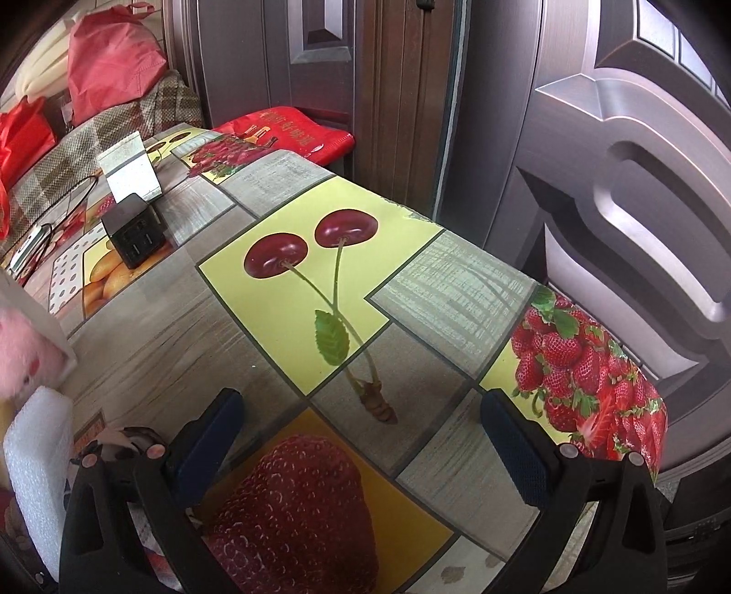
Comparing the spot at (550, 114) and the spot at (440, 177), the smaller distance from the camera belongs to the spot at (550, 114).
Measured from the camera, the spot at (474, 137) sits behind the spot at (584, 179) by 16.7 cm.
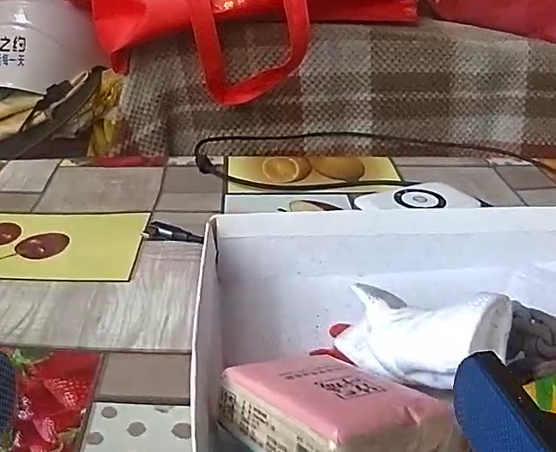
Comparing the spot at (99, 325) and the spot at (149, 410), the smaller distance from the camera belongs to the spot at (149, 410).
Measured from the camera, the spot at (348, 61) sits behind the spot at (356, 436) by 44.1 cm.
